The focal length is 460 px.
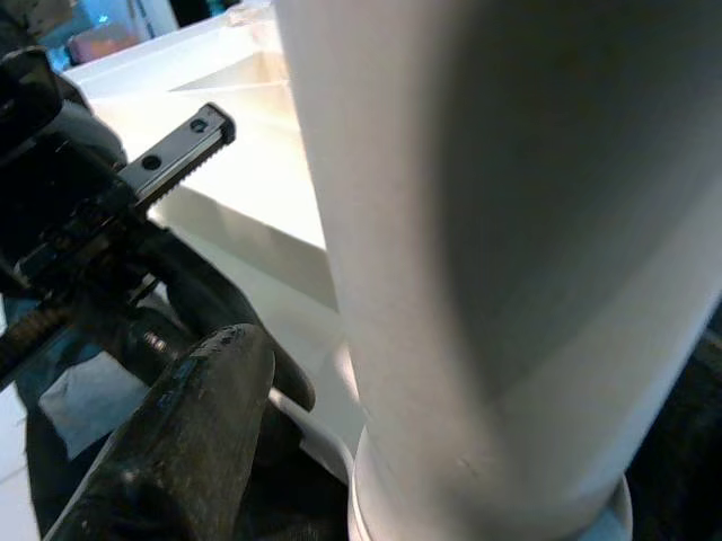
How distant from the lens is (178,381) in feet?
0.232

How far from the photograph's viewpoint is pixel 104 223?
0.444 ft

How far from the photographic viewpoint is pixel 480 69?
8.1 centimetres

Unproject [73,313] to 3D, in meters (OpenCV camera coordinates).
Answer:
(-0.085, 0.015, 0.135)

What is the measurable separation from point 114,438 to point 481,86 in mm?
81

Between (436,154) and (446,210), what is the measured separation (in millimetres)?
11

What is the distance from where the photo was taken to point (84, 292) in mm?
136

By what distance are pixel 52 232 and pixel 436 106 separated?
11.2 cm

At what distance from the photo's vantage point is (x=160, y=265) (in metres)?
0.145

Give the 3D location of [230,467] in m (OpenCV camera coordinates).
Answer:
(-0.021, 0.032, 0.072)

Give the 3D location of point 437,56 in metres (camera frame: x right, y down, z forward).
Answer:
(0.014, -0.038, 0.083)

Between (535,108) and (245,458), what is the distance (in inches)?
3.09

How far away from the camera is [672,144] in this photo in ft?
0.275

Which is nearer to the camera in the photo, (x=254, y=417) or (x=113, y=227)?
(x=254, y=417)

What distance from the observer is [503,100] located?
8.1 cm

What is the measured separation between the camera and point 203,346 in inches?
3.25

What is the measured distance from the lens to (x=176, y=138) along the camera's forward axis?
0.514 ft

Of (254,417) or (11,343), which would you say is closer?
(254,417)

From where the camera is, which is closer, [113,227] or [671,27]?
[671,27]

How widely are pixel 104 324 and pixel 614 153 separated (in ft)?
0.458

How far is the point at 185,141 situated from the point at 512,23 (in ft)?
0.384
